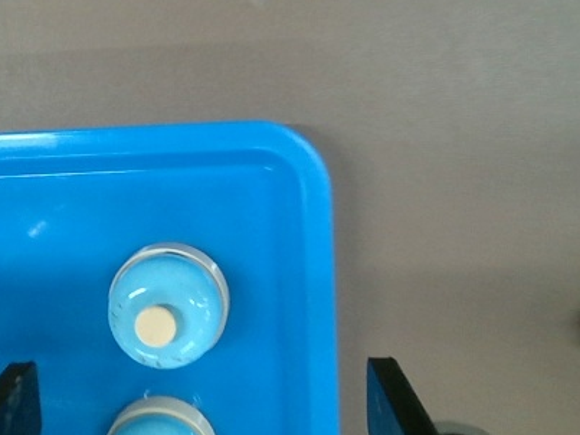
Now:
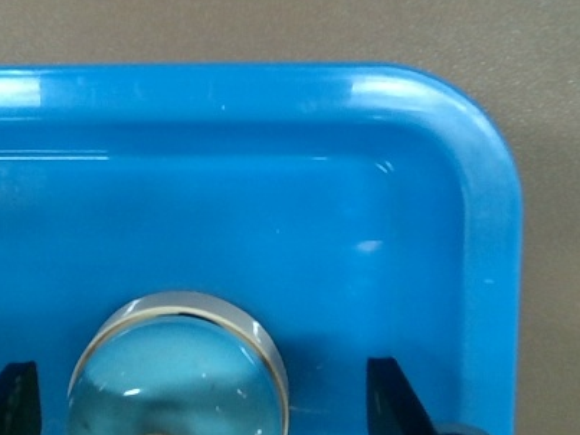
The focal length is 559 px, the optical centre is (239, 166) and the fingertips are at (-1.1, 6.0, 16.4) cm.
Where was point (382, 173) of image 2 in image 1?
[268, 175]
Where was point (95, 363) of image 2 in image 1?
[125, 275]
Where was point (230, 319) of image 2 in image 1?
[193, 254]
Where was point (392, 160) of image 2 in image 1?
[270, 168]
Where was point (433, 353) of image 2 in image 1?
[294, 274]
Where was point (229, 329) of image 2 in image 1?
[192, 259]
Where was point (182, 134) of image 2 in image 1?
[164, 158]
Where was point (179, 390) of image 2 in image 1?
[166, 286]
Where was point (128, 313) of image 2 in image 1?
[141, 253]
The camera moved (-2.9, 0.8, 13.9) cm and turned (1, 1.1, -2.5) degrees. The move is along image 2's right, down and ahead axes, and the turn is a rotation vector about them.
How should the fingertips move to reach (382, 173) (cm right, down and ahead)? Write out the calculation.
In image 1: (268, 175)
Lens distortion: small
Corrected for the turn = (268, 175) rotated by (-1, -1.1, 2.5) degrees = (257, 186)
Disparity in x = 257 - 382 = -125 px
Pixels from centre = 257 - 239 = 18 px
Depth = (focal length * move right - pixels from centre * move ahead) / disparity = (559 * (-2.9) - 18 * 13.9) / (-125) = (-1621.1 - 250.2) / (-125) = -1871.3 / (-125) = 15.0 cm
Right of the camera = (x - centre x) * depth / focal length = (382 - 239) * 15.0 / 559 = 3.8 cm
Down from the camera = (y - centre y) * depth / focal length = (173 - 166) * 15.0 / 559 = 0.2 cm
Offset = (right, down, depth) - fingertips = (3.8, 0.2, 15.0) - (-1.1, 6.0, 16.4) = (4.9, -5.8, -1.4) cm
Between the fingers? no
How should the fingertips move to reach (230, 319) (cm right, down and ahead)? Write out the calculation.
In image 1: (193, 254)
Lens distortion: small
Corrected for the turn = (193, 254) rotated by (-1, -1.1, 2.5) degrees = (178, 262)
Disparity in y = 262 - 319 = -57 px
Pixels from centre = 262 - 166 = 96 px
Depth = (focal length * move down - pixels from centre * move ahead) / disparity = (559 * 0.8 - 96 * 13.9) / (-57) = (447.2 - 1334.4) / (-57) = -887.2 / (-57) = 15.6 cm
Right of the camera = (x - centre x) * depth / focal length = (230 - 239) * 15.6 / 559 = -0.3 cm
Down from the camera = (y - centre y) * depth / focal length = (319 - 166) * 15.6 / 559 = 4.3 cm
Offset = (right, down, depth) - fingertips = (-0.3, 4.3, 15.6) - (-1.1, 6.0, 16.4) = (0.8, -1.7, -0.8) cm
Between the fingers? no
